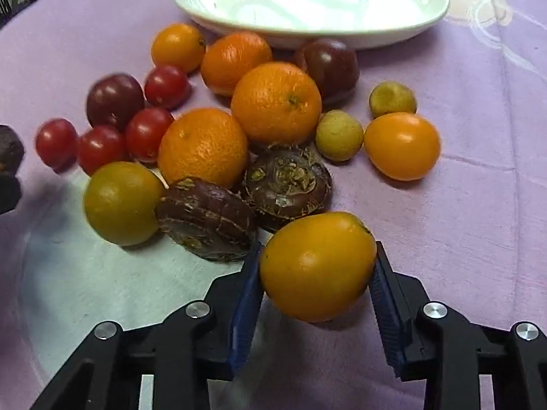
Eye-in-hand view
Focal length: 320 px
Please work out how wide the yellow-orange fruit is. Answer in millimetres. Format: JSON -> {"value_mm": 41}
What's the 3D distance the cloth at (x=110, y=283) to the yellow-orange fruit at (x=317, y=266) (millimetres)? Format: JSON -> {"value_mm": 104}
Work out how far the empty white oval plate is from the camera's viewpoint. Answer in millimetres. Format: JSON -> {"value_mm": 199}
